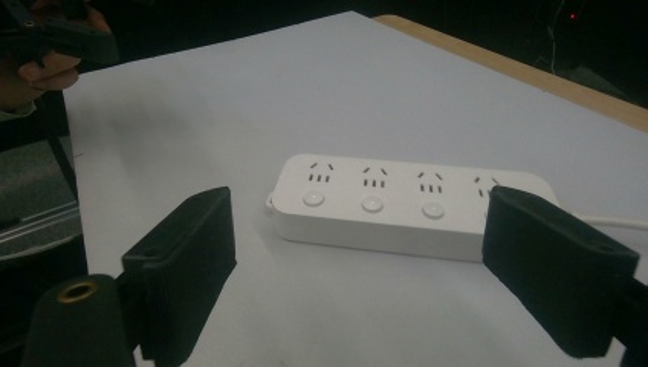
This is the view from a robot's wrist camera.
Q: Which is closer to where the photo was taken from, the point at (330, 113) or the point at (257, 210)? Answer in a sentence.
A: The nearer one is the point at (257, 210).
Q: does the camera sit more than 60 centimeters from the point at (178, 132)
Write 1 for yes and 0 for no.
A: 0
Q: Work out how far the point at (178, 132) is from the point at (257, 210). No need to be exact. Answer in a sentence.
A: That's roughly 15 centimeters.
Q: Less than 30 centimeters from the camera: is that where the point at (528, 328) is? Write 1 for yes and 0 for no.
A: 1
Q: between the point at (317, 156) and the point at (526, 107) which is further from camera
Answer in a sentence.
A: The point at (526, 107) is further away.
